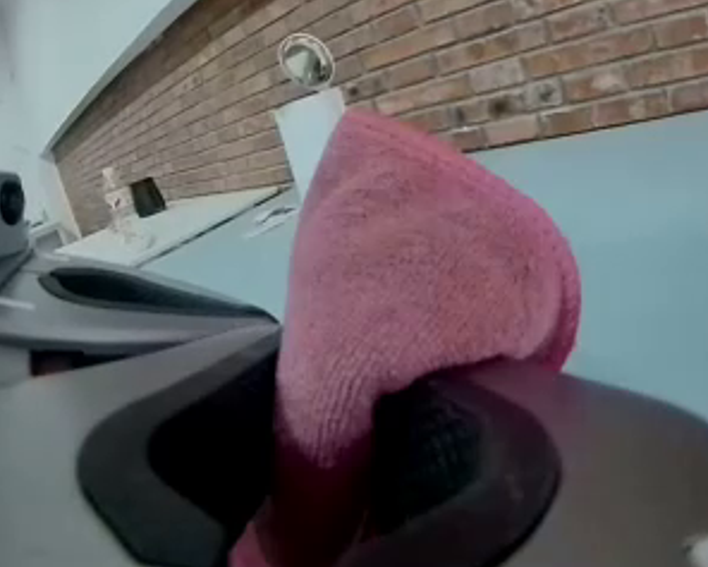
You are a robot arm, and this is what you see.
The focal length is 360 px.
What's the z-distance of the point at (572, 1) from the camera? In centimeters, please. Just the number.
45.7

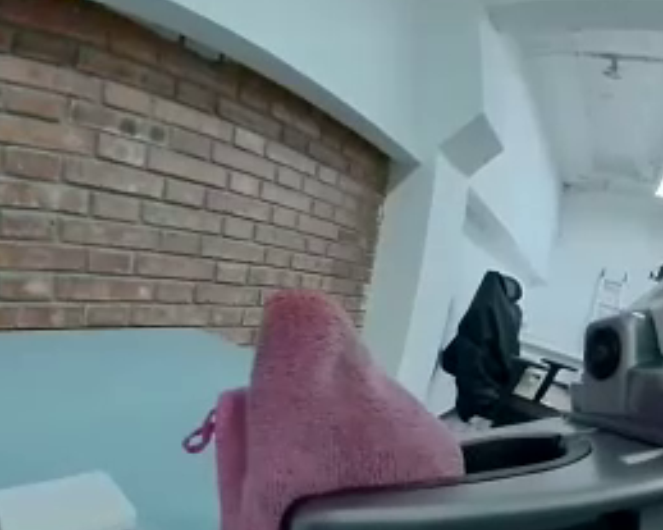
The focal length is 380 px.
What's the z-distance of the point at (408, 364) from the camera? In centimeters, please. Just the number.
163.0

